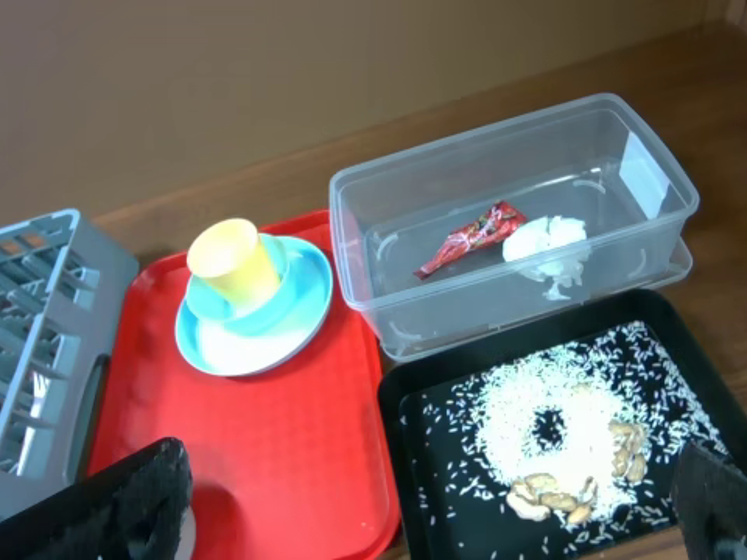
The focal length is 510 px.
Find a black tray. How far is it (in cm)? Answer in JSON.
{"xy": [486, 529], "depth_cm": 39.5}
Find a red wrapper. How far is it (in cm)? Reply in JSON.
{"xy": [503, 218], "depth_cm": 55.6}
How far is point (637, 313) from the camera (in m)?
0.470
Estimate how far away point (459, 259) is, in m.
0.554
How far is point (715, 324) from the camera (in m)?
0.457
